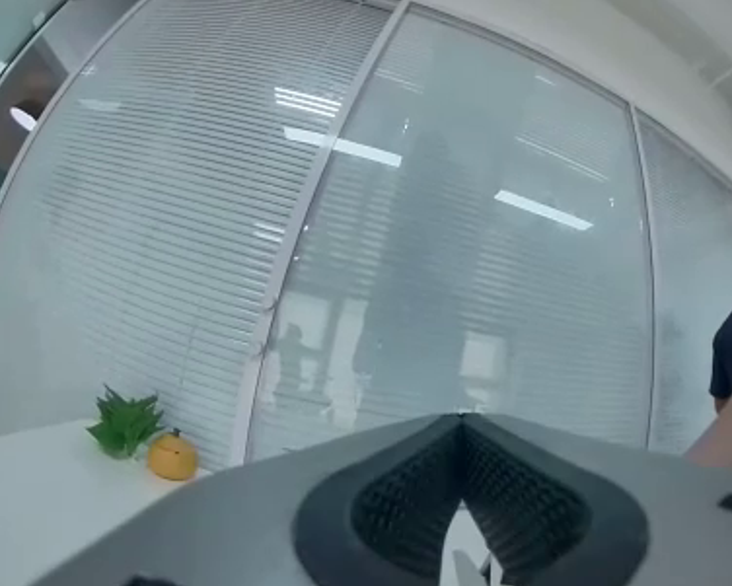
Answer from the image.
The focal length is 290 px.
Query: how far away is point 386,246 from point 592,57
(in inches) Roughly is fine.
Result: about 58 in
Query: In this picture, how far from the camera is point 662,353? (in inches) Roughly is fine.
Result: about 25 in
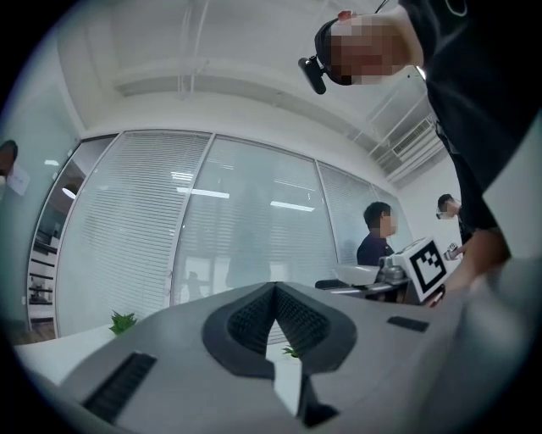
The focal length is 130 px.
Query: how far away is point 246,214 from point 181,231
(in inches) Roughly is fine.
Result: about 16 in
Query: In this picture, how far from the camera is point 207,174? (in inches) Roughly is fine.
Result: about 35 in
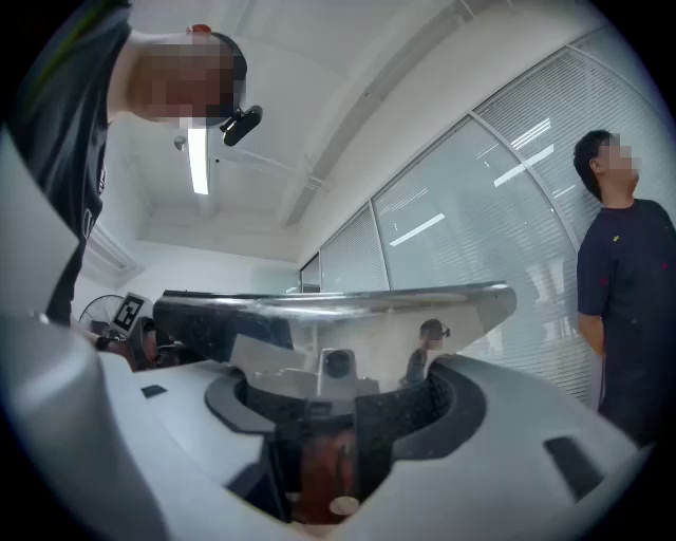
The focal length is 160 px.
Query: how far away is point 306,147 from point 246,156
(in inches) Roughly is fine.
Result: about 34 in
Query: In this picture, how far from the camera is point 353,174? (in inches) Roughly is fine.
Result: about 73 in
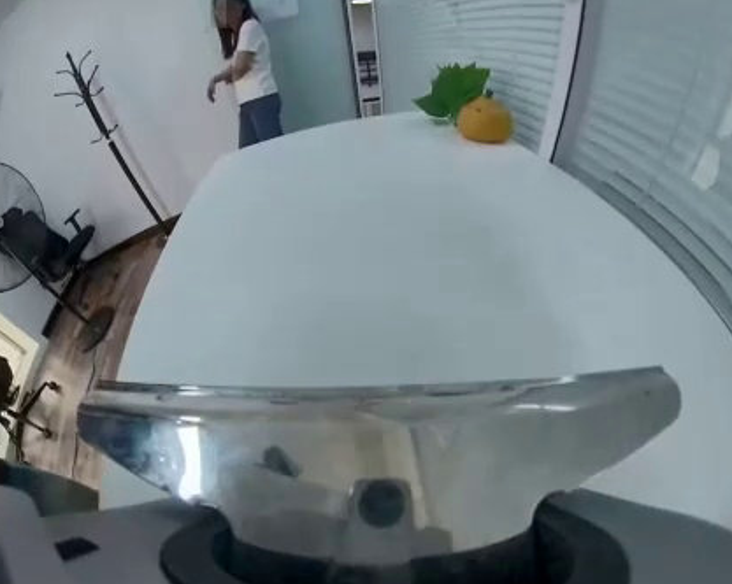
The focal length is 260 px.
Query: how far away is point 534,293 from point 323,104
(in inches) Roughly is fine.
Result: about 123 in
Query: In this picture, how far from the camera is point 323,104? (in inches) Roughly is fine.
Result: about 100 in
